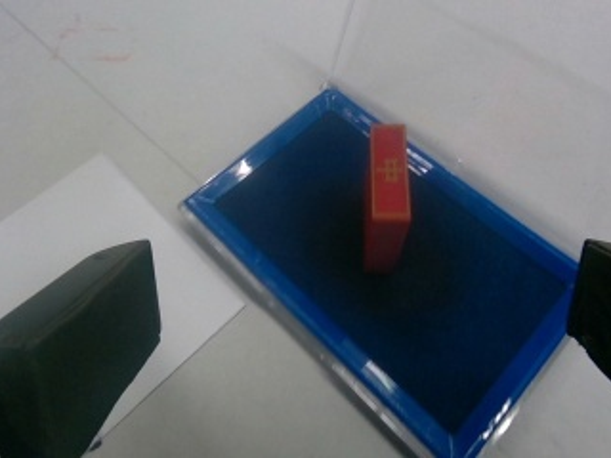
From the lens, point (52, 270) is about 0.175 m away.
Between point (392, 302) and point (228, 83), the more distant from the lens is point (228, 83).
Measured from the camera, point (470, 325) is 0.137 m away.
